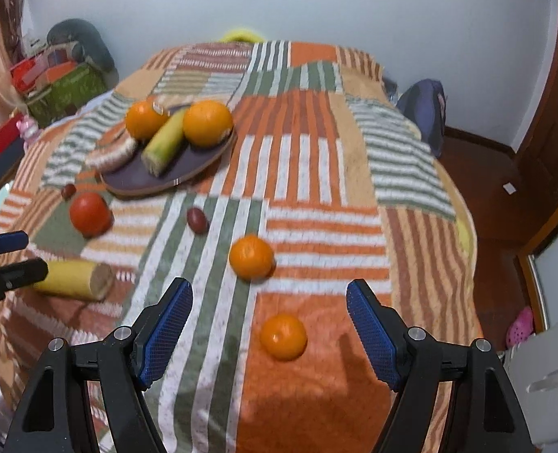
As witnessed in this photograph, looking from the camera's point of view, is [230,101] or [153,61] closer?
[230,101]

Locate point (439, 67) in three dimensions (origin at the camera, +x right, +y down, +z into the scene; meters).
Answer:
(0.972, -0.933, 1.043)

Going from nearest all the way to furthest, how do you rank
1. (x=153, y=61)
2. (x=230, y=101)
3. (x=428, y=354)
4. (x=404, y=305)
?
(x=428, y=354) < (x=404, y=305) < (x=230, y=101) < (x=153, y=61)

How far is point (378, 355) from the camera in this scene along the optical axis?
0.250 feet

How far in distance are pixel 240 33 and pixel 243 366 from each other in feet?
4.772

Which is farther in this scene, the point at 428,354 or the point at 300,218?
the point at 300,218

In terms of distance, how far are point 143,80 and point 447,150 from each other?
1650mm

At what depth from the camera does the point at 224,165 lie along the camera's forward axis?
11.40 inches

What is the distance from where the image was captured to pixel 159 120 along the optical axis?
0.290 meters

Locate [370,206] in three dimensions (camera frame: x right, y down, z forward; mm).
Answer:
(98, -21, 256)

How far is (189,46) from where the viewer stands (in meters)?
0.551

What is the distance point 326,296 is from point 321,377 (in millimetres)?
67

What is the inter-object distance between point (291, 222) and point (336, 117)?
21.4 cm

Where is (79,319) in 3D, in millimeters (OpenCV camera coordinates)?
(-171, 82, 156)

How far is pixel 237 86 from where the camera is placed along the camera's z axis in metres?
0.477

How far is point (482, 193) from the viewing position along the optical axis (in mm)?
1093

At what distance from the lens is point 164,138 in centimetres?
26.9

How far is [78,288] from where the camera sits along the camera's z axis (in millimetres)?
158

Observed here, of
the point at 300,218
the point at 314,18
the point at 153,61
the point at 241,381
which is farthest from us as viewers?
the point at 314,18

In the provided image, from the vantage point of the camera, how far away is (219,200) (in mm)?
258

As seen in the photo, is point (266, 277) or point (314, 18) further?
point (314, 18)

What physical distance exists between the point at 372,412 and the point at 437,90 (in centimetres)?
146.3

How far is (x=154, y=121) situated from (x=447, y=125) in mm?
1793
